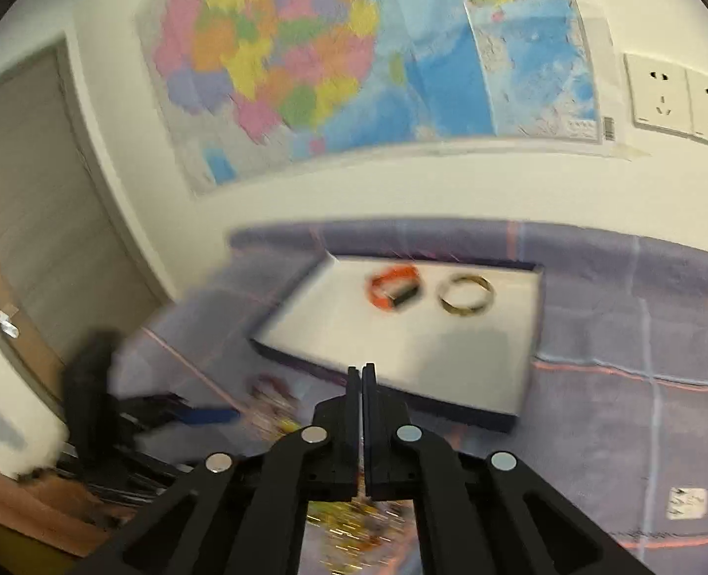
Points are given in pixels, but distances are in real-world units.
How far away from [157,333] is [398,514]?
513 millimetres

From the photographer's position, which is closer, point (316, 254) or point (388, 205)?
point (388, 205)

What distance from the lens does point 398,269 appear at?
0.38 m

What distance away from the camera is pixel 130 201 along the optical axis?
1.13 meters

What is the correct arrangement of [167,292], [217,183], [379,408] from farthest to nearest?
1. [167,292]
2. [217,183]
3. [379,408]

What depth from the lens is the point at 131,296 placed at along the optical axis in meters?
1.21

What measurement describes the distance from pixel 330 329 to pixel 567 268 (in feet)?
1.01

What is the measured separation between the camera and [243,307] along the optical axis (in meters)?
0.45

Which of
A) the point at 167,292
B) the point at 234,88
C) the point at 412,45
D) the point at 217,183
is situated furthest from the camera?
the point at 167,292

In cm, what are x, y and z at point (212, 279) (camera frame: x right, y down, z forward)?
(-29.4, -2.0, 58.0)

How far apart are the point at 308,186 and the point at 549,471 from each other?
1.729 feet

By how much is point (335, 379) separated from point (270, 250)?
0.42 metres

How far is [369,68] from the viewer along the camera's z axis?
0.33m

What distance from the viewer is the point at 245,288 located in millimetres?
501

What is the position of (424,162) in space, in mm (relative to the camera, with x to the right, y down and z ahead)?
(95, -170, 379)

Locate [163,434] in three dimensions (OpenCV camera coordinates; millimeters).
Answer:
(-231, 174, 280)

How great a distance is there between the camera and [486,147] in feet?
1.05

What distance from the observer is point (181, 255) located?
1087mm

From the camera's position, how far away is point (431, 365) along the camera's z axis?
0.877 ft

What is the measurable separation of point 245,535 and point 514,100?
0.40 m

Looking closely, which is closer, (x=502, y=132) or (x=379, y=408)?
(x=379, y=408)

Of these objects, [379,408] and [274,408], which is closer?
[379,408]

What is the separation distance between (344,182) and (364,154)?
67 millimetres
